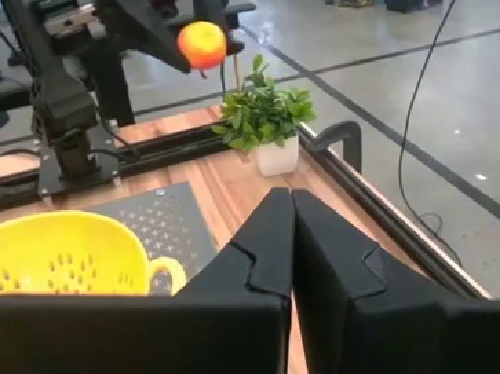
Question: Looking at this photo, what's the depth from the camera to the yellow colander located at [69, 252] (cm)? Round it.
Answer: 30 cm

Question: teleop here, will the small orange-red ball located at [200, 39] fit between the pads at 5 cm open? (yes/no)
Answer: Yes

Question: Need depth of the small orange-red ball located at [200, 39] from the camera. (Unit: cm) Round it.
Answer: 28 cm

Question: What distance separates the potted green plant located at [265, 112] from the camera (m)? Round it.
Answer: 0.63 m

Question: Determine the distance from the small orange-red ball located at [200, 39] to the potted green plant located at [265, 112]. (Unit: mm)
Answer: 356 mm

